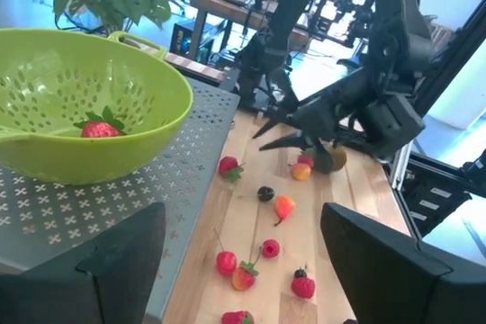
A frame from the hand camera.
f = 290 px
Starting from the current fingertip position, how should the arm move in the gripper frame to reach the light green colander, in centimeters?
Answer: 16.2 cm left / 4.1 cm up / 12.9 cm forward
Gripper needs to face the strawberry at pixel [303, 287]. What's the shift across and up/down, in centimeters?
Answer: 8.4 cm right / 19.3 cm down
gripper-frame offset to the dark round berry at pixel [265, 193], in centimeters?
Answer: 5.6 cm right / 14.0 cm down / 31.4 cm forward
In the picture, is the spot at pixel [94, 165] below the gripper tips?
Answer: no
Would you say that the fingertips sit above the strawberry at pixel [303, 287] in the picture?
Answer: yes
